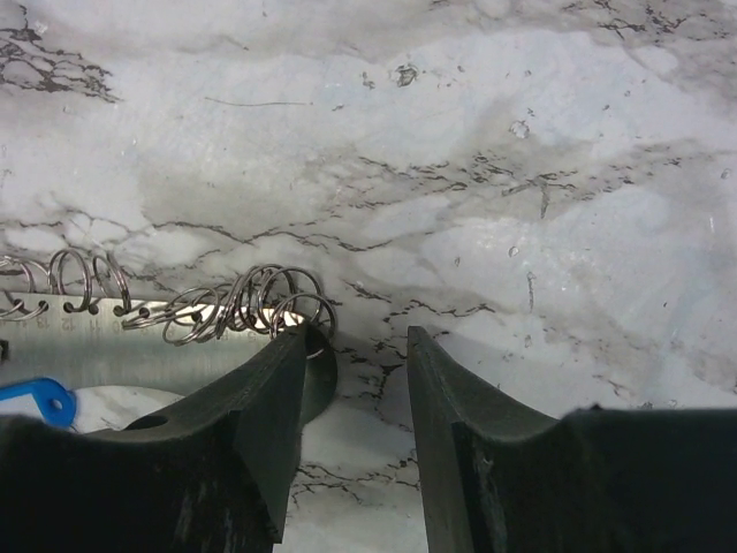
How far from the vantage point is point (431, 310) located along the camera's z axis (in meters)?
0.15

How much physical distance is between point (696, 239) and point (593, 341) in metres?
0.05

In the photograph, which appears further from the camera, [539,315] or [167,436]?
[539,315]

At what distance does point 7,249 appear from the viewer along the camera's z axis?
6.64 inches

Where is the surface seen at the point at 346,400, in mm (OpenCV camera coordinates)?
(-9, 43, 161)

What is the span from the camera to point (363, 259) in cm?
15.6

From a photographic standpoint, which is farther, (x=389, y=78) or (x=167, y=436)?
(x=389, y=78)

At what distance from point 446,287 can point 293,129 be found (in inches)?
2.95

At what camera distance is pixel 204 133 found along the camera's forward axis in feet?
0.52

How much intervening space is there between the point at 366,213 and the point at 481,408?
0.294 feet

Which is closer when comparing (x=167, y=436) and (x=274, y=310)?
(x=167, y=436)

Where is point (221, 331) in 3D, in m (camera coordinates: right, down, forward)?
(-0.054, 0.019, 0.163)

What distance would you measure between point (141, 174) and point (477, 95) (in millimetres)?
120

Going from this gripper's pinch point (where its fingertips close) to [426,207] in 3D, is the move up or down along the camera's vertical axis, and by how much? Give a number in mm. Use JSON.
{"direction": "up", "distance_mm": 44}

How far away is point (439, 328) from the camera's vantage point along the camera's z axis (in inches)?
6.13

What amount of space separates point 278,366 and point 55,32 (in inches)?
5.89

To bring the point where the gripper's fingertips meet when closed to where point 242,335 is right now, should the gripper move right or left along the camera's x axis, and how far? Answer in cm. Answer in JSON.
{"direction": "left", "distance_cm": 4.1}

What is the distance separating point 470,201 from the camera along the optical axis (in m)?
0.15

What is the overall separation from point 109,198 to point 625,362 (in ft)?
0.62

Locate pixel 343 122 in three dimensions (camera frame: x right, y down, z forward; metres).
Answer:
(-0.010, -0.053, 0.152)

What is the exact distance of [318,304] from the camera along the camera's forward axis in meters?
0.16

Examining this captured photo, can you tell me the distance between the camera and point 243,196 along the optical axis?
158mm

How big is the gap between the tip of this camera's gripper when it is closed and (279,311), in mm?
30

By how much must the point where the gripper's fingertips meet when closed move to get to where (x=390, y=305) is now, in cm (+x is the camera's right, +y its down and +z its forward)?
(1.2, -1.0, 0.7)

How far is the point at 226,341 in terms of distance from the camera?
163 mm
